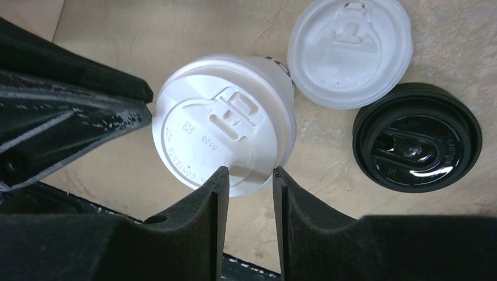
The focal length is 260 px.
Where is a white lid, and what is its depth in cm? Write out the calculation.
Location: (351, 44)
Endpoints: (288, 54), (411, 54)
Apparent size = 411 - 288 = 123 px
Real size ≈ 9.4 cm
Depth = focal length × real size / apparent size = 260 × 9.4 / 123 = 19.9 cm
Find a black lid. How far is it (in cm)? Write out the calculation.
Location: (418, 131)
Endpoints: (386, 95), (446, 186)
Apparent size = √((446 - 386)² + (186 - 95)²) = 109 px
Real size ≈ 8.4 cm
Depth = focal length × real size / apparent size = 260 × 8.4 / 109 = 20.0 cm
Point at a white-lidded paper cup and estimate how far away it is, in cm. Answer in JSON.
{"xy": [225, 123], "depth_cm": 13.9}
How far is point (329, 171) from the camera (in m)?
0.269
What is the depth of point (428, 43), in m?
0.195
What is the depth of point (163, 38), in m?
0.257
